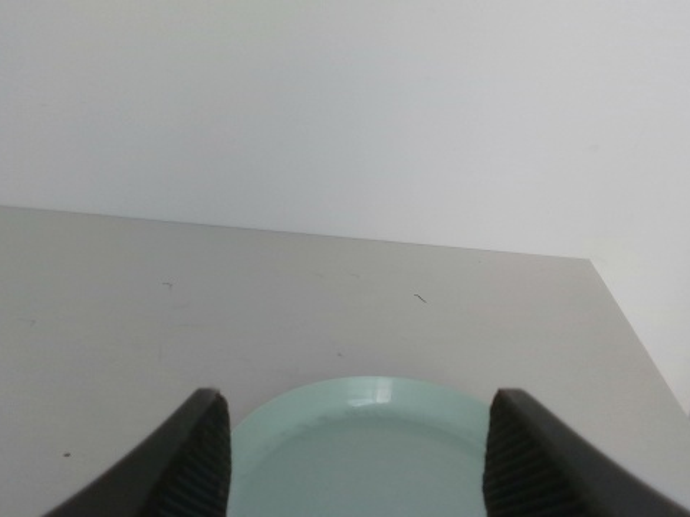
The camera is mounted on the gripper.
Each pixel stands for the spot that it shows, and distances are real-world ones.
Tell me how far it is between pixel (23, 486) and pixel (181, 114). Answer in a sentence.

Measured in 3D, the distance from pixel (23, 486) to pixel (181, 114) is 39 cm.

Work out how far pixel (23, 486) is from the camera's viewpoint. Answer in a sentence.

The camera is separated from pixel (23, 486) by 34 cm.

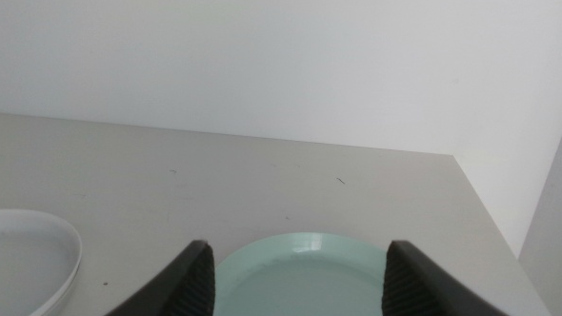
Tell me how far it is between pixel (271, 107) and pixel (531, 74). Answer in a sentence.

Measured in 3D, the distance from pixel (271, 107) to pixel (531, 74) is 36 cm.

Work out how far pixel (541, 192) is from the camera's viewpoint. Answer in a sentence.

The camera is separated from pixel (541, 192) by 67 cm.

